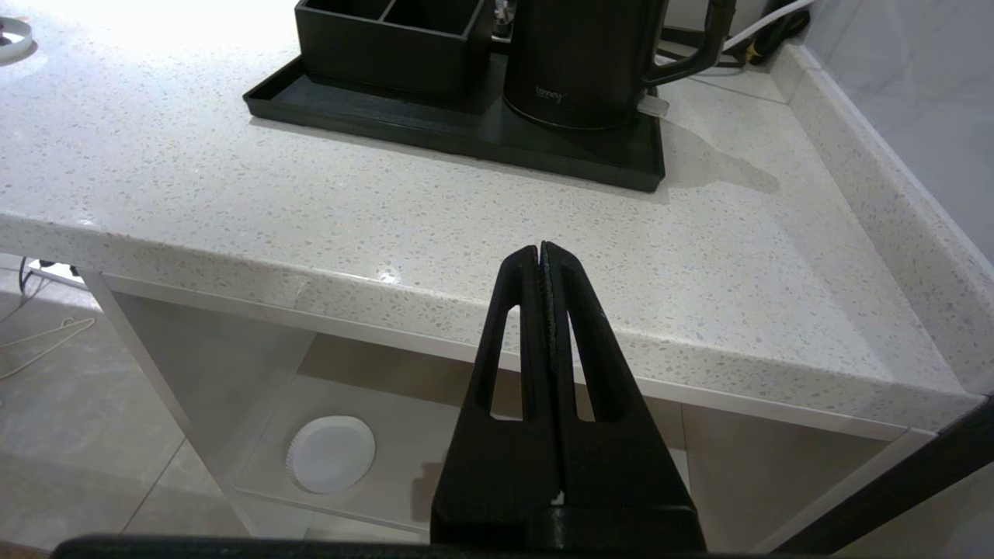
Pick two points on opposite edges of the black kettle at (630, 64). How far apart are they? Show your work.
Physical size ≈ 17.9 cm
Edge pixels: (508, 64), (713, 64)
Apparent size = 713 - 508 = 205 px
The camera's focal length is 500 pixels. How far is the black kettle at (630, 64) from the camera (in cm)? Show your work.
Depth = focal length * physical size / apparent size = 500 * 17.9 / 205 = 43.7 cm
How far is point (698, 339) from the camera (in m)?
0.29
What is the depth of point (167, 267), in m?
0.30
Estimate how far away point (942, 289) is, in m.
0.32
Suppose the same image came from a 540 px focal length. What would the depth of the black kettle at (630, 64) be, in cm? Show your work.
Depth = focal length * physical size / apparent size = 540 * 17.9 / 205 = 47.2 cm
